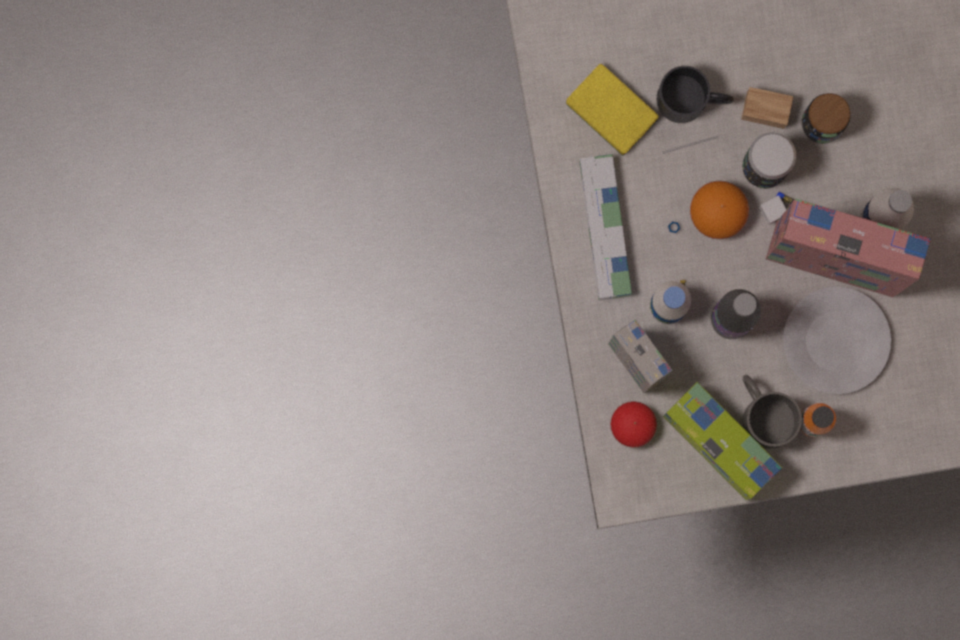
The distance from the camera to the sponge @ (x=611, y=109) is 4.85 meters.
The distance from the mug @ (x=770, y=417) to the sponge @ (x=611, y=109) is 0.49 meters.
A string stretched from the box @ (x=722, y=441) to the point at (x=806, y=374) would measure 0.18 meters.
